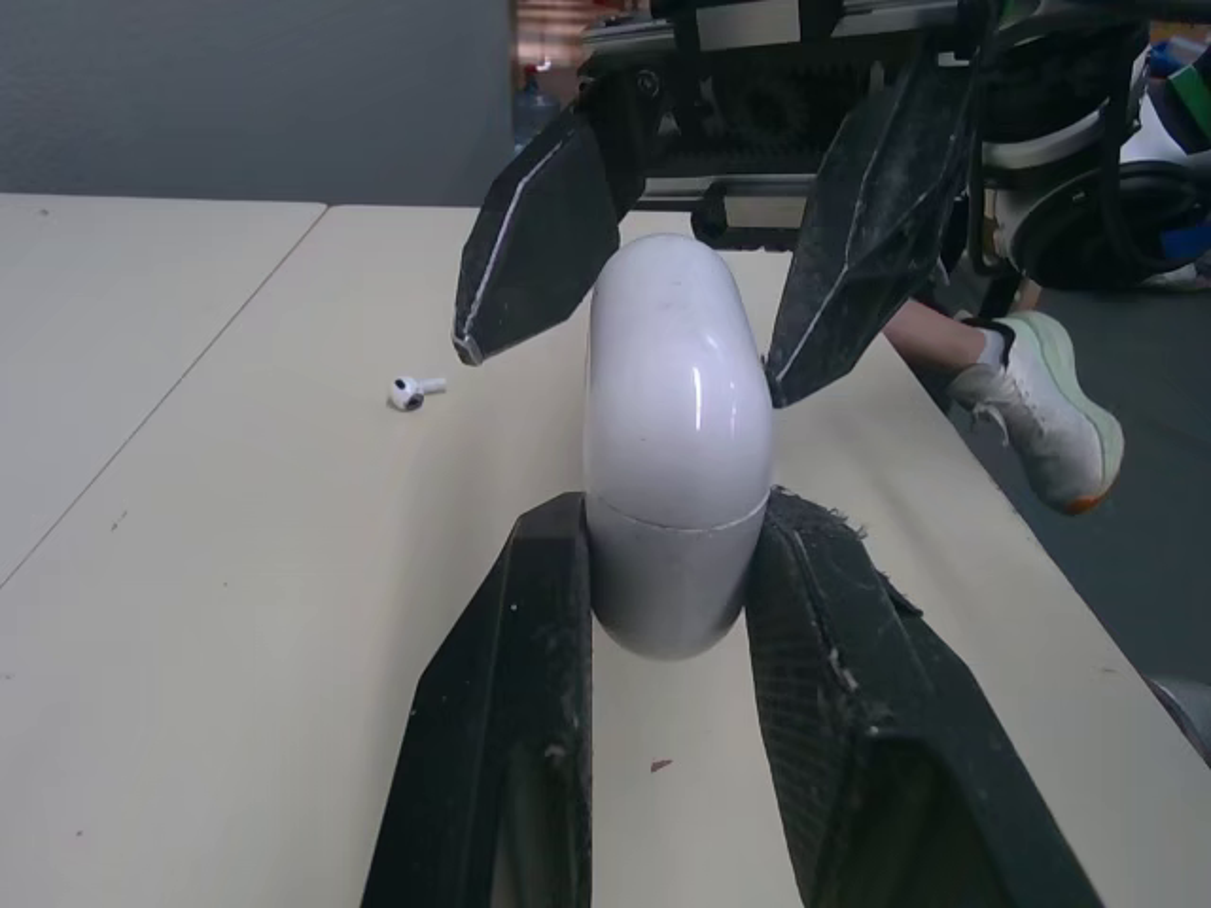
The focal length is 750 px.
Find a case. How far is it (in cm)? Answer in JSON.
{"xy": [680, 415], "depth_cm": 7.5}
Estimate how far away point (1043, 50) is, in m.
0.222
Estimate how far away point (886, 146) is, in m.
0.099
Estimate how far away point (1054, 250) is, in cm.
27.6
